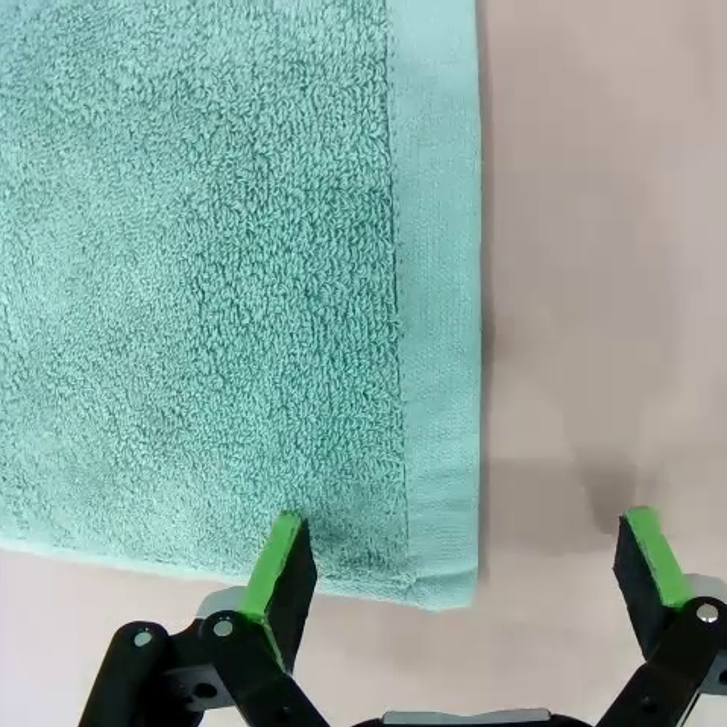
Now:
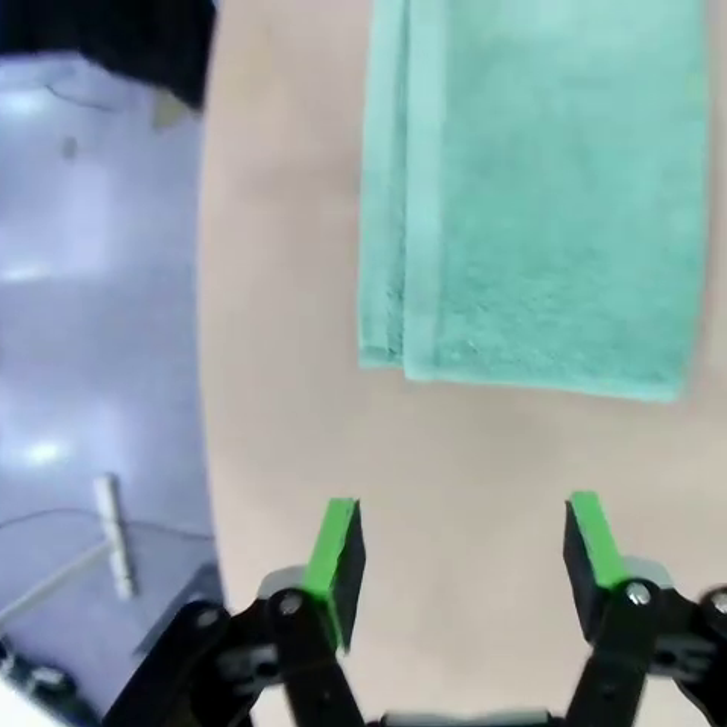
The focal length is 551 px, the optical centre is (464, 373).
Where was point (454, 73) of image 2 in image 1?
out of view
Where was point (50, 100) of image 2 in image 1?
out of view
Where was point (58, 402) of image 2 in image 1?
out of view
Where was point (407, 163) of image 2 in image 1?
out of view
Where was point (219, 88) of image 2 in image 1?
out of view
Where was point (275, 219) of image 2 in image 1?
out of view
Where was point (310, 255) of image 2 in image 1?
out of view
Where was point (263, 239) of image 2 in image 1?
out of view
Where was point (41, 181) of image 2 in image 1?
out of view
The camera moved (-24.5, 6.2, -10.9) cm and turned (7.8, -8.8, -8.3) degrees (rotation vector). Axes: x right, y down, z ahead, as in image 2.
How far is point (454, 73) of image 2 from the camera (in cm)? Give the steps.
In image 1: out of view, so can't triangulate
Depth by eye ≈ 26.7 cm
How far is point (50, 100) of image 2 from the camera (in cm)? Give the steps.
In image 1: out of view, so can't triangulate
Depth by eye ≈ 132.1 cm
